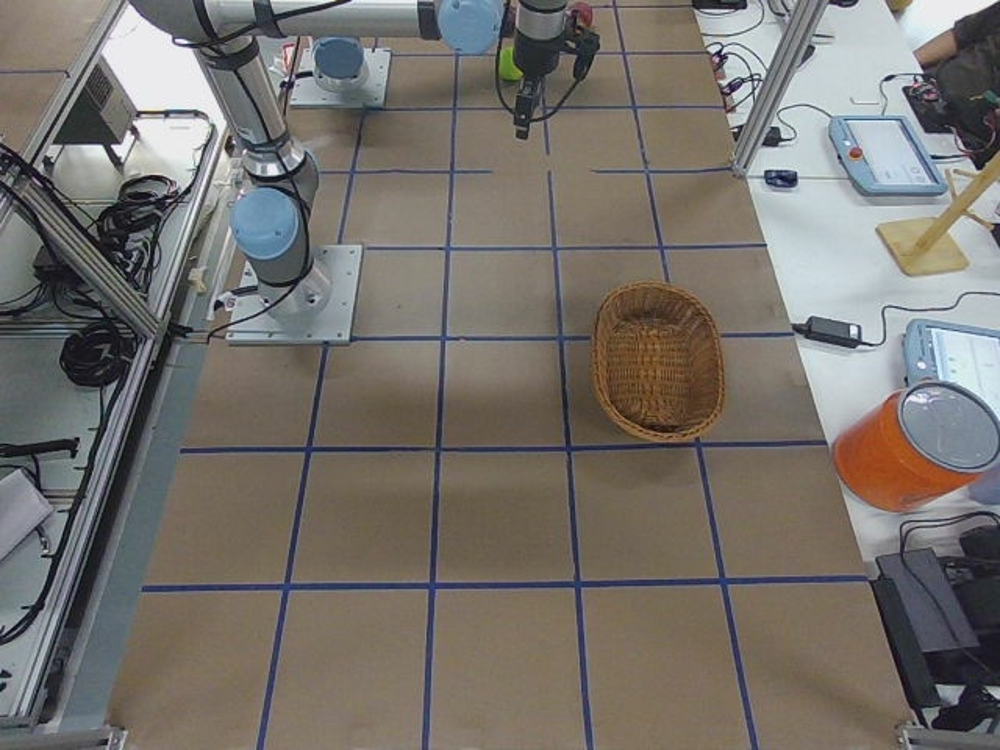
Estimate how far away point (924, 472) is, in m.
0.93
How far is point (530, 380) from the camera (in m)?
1.13
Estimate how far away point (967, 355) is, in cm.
120.6
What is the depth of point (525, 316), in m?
1.21
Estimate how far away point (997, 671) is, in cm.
88.2
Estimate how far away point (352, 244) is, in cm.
130.2
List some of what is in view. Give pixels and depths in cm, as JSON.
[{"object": "wooden mug tree stand", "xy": [922, 247], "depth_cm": 136.6}, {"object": "orange object", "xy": [921, 444], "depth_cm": 92.0}, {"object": "woven wicker basket", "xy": [667, 335], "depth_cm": 116.2}, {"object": "aluminium frame post", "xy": [797, 38], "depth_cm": 110.8}]
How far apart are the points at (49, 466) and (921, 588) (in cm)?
219.1
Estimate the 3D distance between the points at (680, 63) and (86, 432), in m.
2.09
